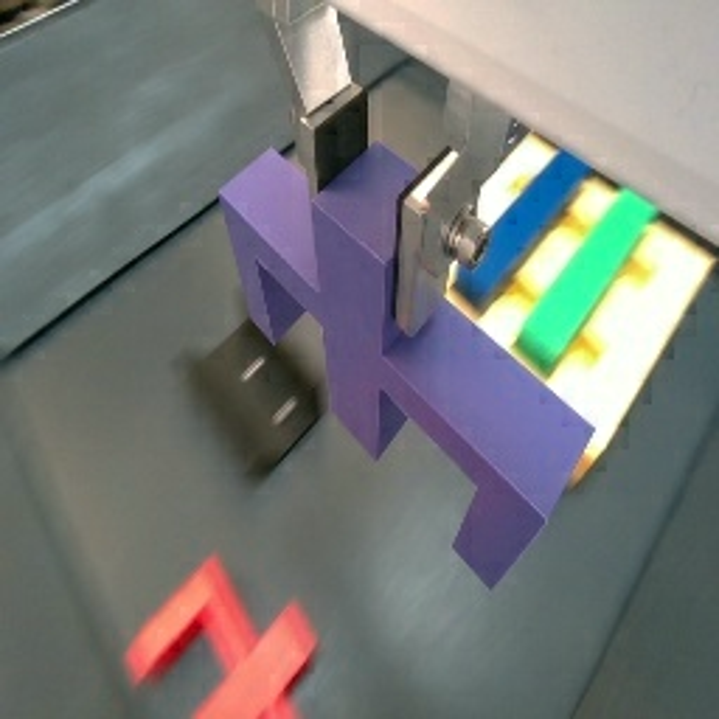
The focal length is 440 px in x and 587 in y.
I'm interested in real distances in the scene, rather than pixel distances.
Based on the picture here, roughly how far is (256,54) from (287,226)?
47.9 centimetres

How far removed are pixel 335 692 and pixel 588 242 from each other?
37.2 centimetres

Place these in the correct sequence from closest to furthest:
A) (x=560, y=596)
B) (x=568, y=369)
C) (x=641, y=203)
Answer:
1. (x=560, y=596)
2. (x=568, y=369)
3. (x=641, y=203)

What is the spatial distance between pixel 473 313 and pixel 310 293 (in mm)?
270

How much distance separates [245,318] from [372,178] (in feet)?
1.158

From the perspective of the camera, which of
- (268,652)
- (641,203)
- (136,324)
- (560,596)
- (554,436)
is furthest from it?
(136,324)

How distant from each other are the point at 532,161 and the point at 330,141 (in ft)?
1.481

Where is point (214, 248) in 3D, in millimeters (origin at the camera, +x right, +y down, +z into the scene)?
(-164, -100, 526)

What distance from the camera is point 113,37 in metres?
0.500

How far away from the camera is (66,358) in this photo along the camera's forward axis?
1.520 ft

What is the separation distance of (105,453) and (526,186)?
462 mm

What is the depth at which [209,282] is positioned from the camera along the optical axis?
19.86 inches

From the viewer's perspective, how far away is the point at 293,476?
40.6 cm

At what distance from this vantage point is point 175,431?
16.78 inches

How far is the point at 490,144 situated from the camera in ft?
0.330

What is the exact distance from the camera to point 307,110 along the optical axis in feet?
0.425

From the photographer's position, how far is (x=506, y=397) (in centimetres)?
14.6

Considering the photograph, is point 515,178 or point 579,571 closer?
point 579,571

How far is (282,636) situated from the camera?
32.3 centimetres

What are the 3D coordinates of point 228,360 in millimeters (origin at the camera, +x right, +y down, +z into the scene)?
(-126, 1, 451)

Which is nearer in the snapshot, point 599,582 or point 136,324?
point 599,582

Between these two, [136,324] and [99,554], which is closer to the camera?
[99,554]

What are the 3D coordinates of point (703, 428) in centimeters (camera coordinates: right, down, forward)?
(34.2, 5.0, 42.1)
